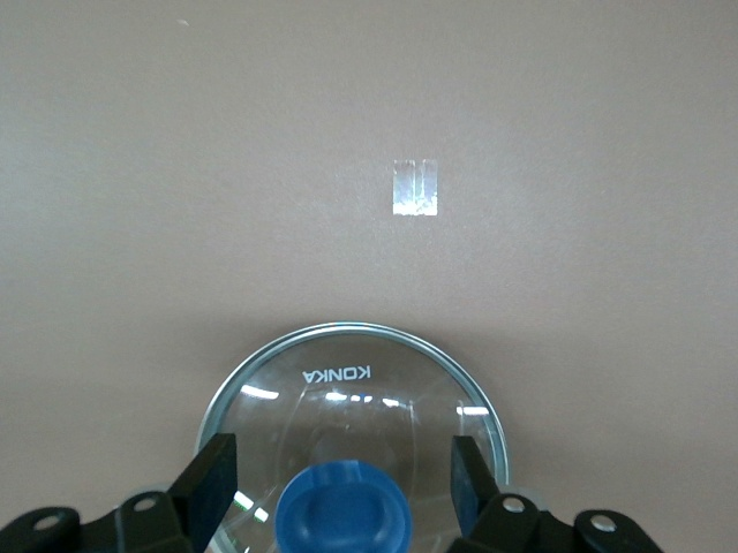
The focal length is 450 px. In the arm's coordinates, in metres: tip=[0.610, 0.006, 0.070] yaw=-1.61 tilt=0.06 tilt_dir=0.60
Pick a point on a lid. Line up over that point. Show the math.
Lid: pixel (364, 392)
Spot straight below the gripper: (359, 388)
Offset right in the picture ~ 0.003 m
Offset up in the picture ~ -0.002 m
Picture right, in the arm's axes = (cos(yaw), sin(yaw)) = (cos(-1.61), sin(-1.61)) = (-0.039, -0.999)
Picture up, in the arm's axes = (-sin(yaw), cos(yaw)) = (0.999, -0.039)
Move = offset right * picture right + offset up * picture up = 0.003 * (-0.039, -0.999) + (-0.002) * (0.999, -0.039) = (-0.002, -0.003) m
Goal = tip + move = (0.610, 0.006) + (-0.002, -0.003) = (0.608, 0.003) m
Length of the move = sqrt((-0.002)**2 + (-0.003)**2) = 0.004 m
Lined up to begin with (within 0.02 m)? 0.004 < 0.02, so yes
